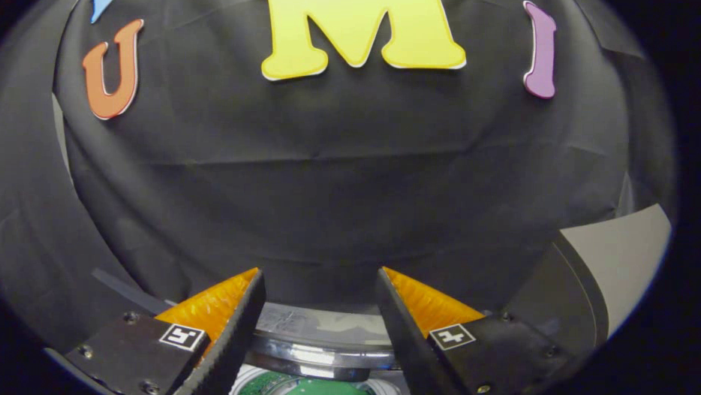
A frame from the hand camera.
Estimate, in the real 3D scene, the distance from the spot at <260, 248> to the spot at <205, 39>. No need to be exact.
Just about 60 centimetres.
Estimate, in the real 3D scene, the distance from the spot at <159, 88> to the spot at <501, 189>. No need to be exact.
Just about 85 centimetres.
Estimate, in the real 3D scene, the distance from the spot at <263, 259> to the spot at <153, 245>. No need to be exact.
Just about 47 centimetres.
